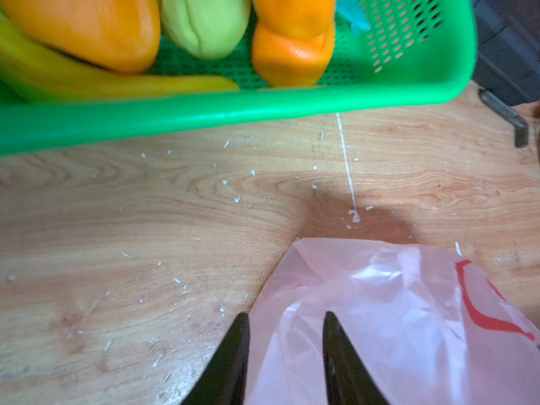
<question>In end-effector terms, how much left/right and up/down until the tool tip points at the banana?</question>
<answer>13.2 centimeters left, 8.5 centimeters up</answer>
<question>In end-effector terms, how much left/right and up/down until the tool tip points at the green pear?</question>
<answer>5.4 centimeters left, 11.5 centimeters up</answer>
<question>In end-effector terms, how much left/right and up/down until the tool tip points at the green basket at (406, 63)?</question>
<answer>12.4 centimeters right, 9.5 centimeters up</answer>
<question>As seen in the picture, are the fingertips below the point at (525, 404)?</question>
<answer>no</answer>
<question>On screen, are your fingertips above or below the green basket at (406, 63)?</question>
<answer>below</answer>
